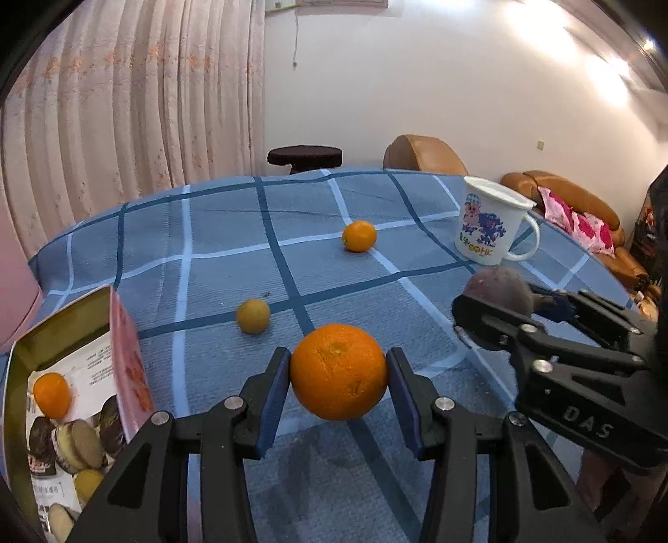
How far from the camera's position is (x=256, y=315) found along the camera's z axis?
183 mm

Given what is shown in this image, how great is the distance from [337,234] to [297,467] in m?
0.265

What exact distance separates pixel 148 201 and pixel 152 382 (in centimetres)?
26.3

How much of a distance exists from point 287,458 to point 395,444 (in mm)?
64

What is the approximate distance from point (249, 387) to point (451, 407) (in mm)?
72

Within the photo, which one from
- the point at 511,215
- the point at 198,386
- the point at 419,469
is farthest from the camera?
the point at 511,215

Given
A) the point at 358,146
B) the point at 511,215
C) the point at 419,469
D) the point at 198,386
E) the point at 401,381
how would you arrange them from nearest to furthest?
the point at 401,381, the point at 419,469, the point at 198,386, the point at 511,215, the point at 358,146

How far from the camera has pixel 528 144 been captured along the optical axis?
1774mm

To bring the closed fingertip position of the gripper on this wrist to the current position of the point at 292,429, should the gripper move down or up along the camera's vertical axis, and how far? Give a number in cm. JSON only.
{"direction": "down", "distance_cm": 4.9}

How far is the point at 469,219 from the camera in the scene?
28.2 cm

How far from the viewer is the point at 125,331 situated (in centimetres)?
14.0

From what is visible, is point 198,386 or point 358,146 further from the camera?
point 358,146

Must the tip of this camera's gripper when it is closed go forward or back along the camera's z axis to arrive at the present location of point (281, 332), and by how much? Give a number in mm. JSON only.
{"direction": "forward", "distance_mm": 64}

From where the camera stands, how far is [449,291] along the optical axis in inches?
9.55

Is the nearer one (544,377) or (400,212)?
(544,377)

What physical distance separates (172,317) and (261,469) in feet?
0.494

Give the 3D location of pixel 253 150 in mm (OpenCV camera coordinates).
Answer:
(-754, -1239, 2002)

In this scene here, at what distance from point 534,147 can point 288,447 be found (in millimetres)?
3077

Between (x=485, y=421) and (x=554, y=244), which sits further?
(x=554, y=244)

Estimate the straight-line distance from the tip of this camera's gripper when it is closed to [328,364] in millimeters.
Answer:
29

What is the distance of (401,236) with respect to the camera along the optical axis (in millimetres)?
328

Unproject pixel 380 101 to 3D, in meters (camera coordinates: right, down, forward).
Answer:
(0.400, -1.719, 1.886)

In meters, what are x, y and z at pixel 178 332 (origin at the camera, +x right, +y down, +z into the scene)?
(-0.131, 0.037, 0.181)

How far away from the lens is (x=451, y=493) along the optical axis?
0.041 m

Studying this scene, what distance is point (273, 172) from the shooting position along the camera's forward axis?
2344 mm

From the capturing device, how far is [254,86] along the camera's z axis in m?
1.651

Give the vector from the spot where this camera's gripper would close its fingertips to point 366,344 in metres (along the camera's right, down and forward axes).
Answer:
(0.014, -0.010, -0.019)
